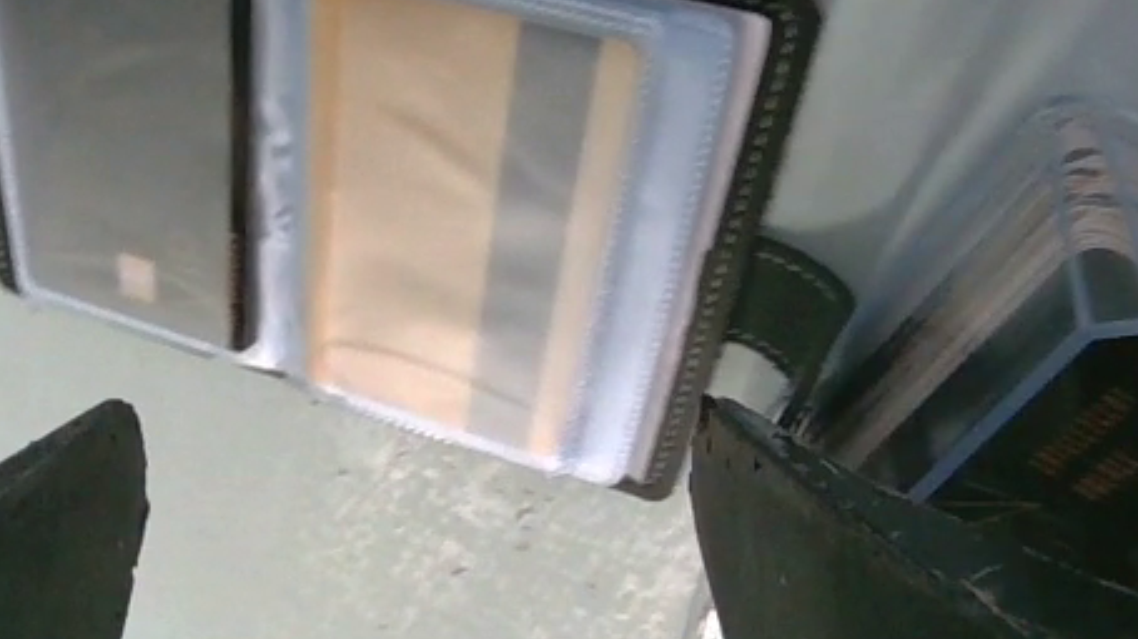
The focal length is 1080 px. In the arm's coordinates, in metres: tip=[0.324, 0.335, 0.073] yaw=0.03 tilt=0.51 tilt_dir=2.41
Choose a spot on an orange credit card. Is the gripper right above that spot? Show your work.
Orange credit card: at (432, 216)
Going straight down, the gripper lands at: (527, 258)
Error right in the image ≈ -0.018 m
Error up in the image ≈ 0.006 m
Image right, in the arm's axes = (cos(yaw), sin(yaw)) = (cos(0.03), sin(0.03)) = (1.000, 0.030)
Image up, in the arm's axes = (-sin(yaw), cos(yaw)) = (-0.030, 1.000)
Move = error right × image right + error up × image up = -0.018 × (1.000, 0.030) + 0.006 × (-0.030, 1.000) = (-0.018, 0.005) m
New position = tip + move = (0.324, 0.335) + (-0.018, 0.005) = (0.306, 0.340) m
Length of the move = √((-0.018)² + 0.005²) = 0.019 m
Lined up (within 0.02 m)? 0.019 < 0.02, so yes
